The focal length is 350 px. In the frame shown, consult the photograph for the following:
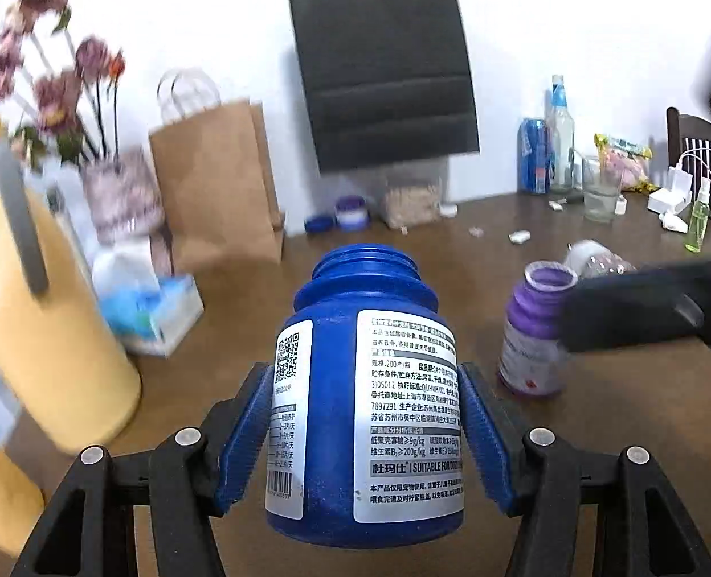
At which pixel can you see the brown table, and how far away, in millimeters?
(621, 413), 211 millimeters

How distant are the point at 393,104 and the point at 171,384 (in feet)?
1.494

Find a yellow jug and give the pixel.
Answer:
(29, 308)

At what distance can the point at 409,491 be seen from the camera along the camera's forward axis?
0.250 ft

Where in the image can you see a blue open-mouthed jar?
[367, 399]

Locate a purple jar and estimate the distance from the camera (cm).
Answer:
(534, 336), 22.2 cm

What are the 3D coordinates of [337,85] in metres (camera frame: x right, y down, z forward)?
(-0.026, -0.283, 0.431)

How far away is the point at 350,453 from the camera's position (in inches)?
3.11

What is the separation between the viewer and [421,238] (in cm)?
54.5

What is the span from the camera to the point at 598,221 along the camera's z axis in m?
0.511

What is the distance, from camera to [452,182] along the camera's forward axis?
66.6cm

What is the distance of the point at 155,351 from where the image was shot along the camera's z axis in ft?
1.198

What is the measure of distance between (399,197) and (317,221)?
0.156 metres

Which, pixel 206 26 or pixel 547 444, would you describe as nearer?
pixel 547 444

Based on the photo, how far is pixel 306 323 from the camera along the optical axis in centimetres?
10.1

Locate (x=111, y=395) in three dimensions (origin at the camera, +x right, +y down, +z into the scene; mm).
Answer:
(-234, 104, 267)

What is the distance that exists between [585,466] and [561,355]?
186 millimetres

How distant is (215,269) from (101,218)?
216 mm

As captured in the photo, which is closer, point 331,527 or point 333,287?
point 331,527

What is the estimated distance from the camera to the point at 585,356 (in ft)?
0.899

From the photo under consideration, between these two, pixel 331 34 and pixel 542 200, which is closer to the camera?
pixel 331 34
